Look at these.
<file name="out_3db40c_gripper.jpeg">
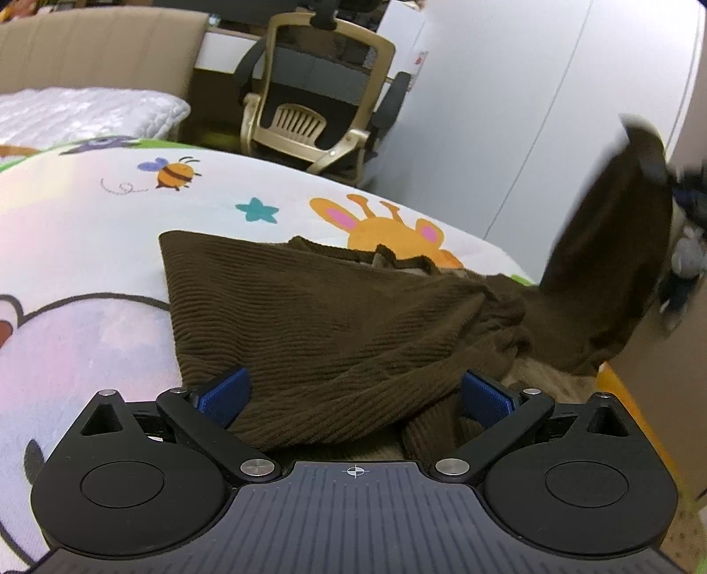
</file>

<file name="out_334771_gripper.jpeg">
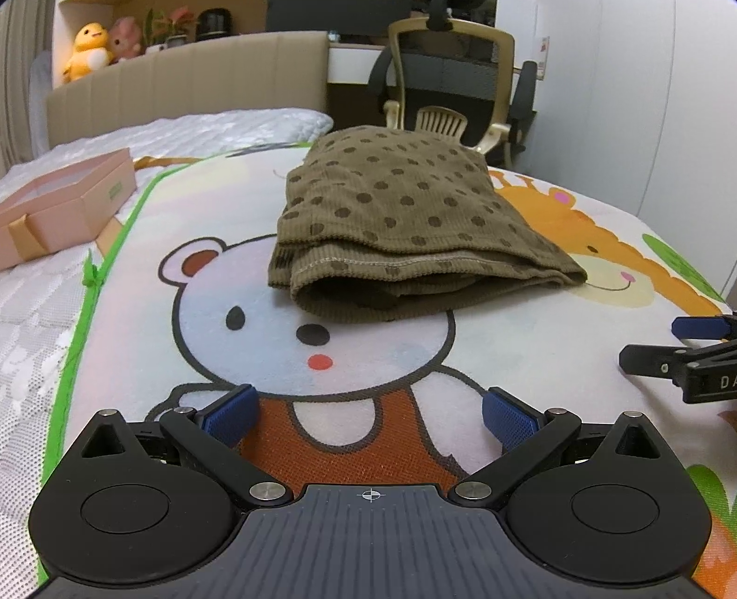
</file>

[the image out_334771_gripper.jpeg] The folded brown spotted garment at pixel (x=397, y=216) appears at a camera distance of 23 cm.
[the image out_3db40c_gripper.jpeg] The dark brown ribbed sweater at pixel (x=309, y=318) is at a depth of 18 cm.
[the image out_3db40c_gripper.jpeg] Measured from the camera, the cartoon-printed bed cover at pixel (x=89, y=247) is 18 cm away.
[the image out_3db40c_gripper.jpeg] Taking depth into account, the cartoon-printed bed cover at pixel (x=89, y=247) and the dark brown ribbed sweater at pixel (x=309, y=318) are 17 cm apart.
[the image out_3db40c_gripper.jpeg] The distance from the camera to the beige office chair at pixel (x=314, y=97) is 106 cm.
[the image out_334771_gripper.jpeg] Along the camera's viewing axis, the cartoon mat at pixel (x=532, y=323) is 22 cm out.
